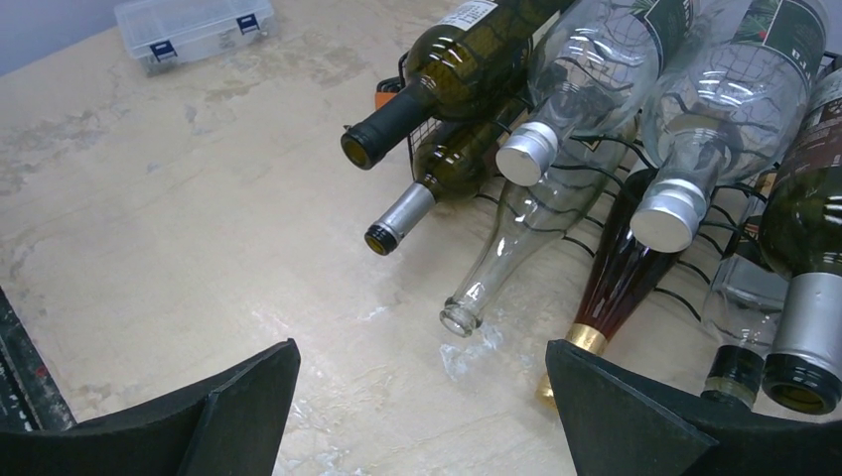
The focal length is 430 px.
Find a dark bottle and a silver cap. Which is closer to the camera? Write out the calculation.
Dark bottle: pixel (454, 168), depth ≈ 39.5 cm
Silver cap: pixel (527, 153), depth ≈ 26.8 cm
Compare the depths: 26.8 < 39.5
Answer: silver cap
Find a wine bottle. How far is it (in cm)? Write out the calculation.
Position in the image: (469, 54)
Opposite edges: (415, 42), (492, 105)
Apparent size = √((492 − 415)² + (105 − 42)²) = 99 px
Actual size ≈ 7.9 cm
Distance from the camera = focal length × actual size / apparent size = 430 × 7.9 / 99 = 34.3 cm
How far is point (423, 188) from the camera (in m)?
0.389
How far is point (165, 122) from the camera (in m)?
0.544
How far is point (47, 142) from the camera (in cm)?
53.3
